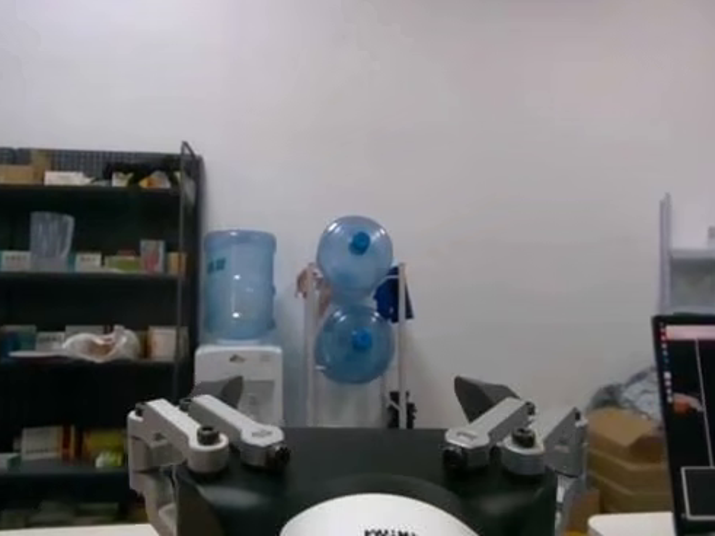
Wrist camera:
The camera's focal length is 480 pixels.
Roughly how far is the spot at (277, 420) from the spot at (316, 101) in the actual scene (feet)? It comes to 4.3 ft.
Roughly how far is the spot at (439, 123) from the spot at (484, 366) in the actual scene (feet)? Around 3.6 ft, point to point.
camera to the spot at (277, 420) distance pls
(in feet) Its depth is about 5.4 ft.
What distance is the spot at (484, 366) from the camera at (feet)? Maybe 7.1 ft.
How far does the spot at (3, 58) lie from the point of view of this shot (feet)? Close to 6.0 ft.
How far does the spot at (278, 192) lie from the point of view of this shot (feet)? Its depth is about 6.6 ft.
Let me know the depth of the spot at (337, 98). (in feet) That's 6.8 ft.
